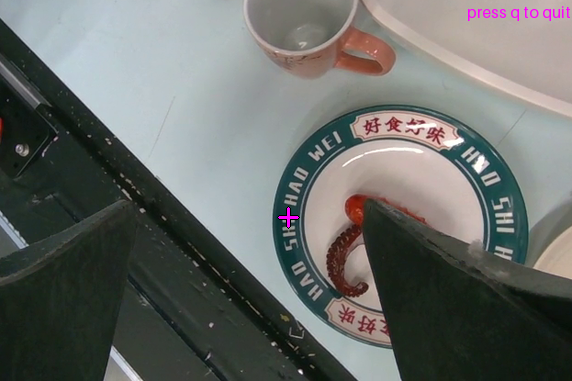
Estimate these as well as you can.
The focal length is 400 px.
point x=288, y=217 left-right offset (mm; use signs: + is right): 35
